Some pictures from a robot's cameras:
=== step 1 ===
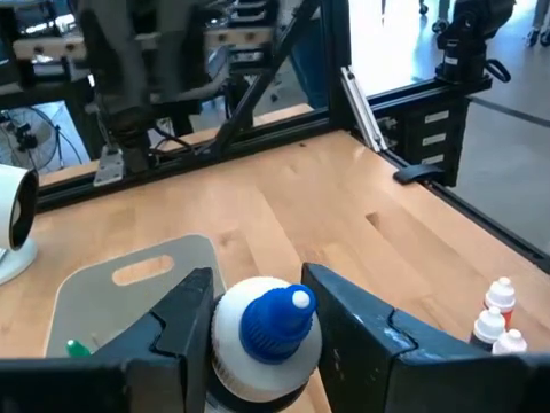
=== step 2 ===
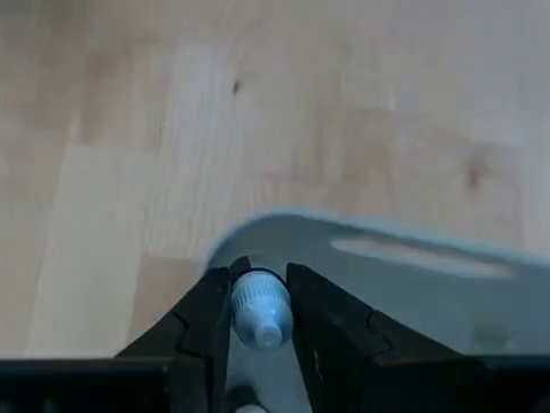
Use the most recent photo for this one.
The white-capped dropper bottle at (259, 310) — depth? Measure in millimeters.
82 millimetres

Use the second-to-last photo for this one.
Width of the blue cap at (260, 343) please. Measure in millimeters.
12 millimetres

